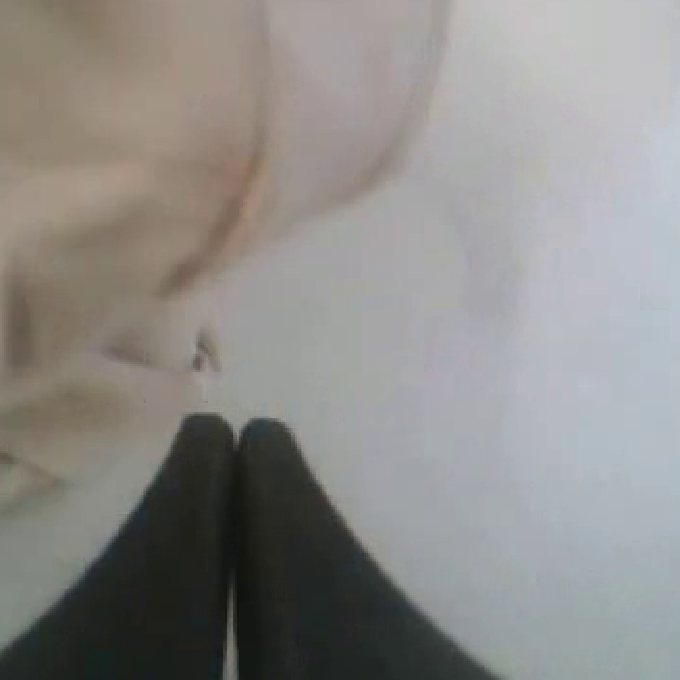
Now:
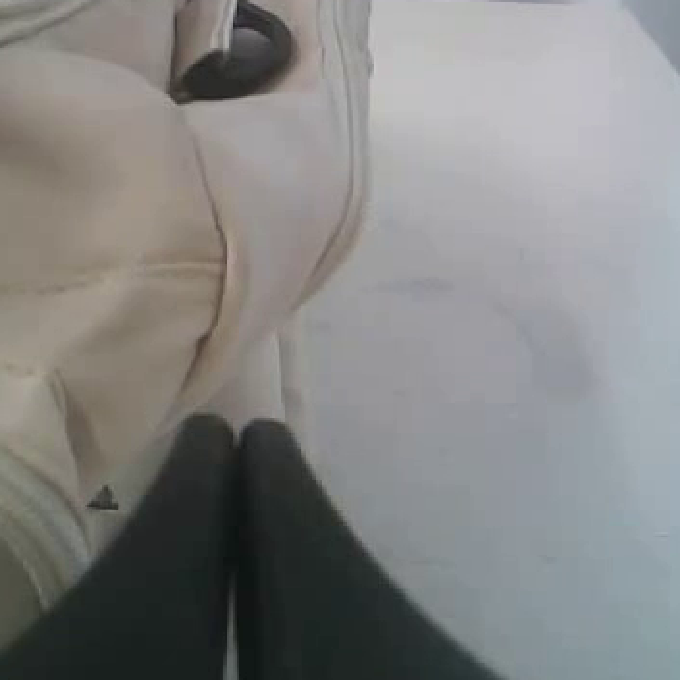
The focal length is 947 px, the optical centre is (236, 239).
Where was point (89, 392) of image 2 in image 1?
[48, 295]
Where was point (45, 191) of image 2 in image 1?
[59, 33]
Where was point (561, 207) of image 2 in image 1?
[543, 127]
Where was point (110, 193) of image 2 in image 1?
[139, 65]
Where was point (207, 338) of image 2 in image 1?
[196, 262]
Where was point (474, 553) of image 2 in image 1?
[351, 463]
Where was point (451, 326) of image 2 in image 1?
[399, 222]
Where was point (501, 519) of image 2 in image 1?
[387, 435]
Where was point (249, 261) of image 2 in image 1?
[273, 194]
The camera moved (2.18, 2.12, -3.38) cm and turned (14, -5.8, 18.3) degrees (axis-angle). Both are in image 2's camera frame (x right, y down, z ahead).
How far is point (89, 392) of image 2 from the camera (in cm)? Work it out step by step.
In image 1: (48, 295)
Lens distortion: small
With the camera's turn undone = (48, 295) rotated by (-14, 5.8, -18.3) degrees = (203, 573)
Disparity in y = 573 − 392 = 181 px
Pixels from centre = 573 − 239 = 334 px
Depth = (focal length × move down − pixels from centre × move ahead) ÷ disparity = (947 × 2.12 − 334 × (-3.38)) ÷ 181 = (2007.64 − (-1128.92)) ÷ 181 = 3136.56 ÷ 181 = 17.3 cm
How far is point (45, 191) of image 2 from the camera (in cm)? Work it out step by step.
In image 1: (59, 33)
Lens distortion: small
With the camera's turn undone = (59, 33) rotated by (-14, 5.8, -18.3) degrees = (140, 314)
Disparity in y = 314 − 191 = 123 px
Pixels from centre = 314 − 239 = 75 px
Depth = (focal length × move down − pixels from centre × move ahead) ÷ disparity = (947 × 2.12 − 75 × (-3.38)) ÷ 123 = (2007.64 − (-253.5)) ÷ 123 = 2261.14 ÷ 123 = 18.4 cm
